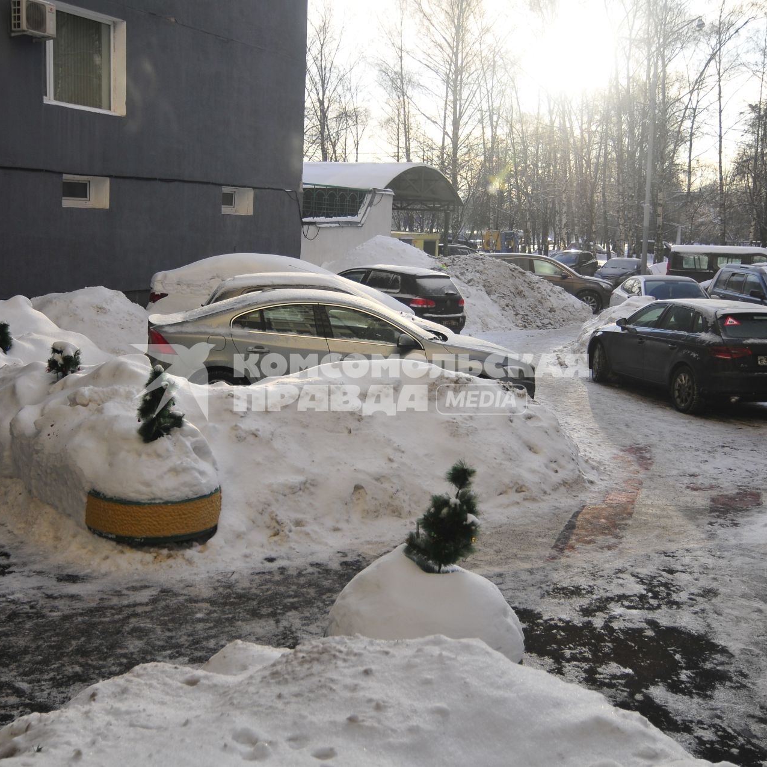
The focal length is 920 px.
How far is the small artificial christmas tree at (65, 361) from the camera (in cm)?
780.1
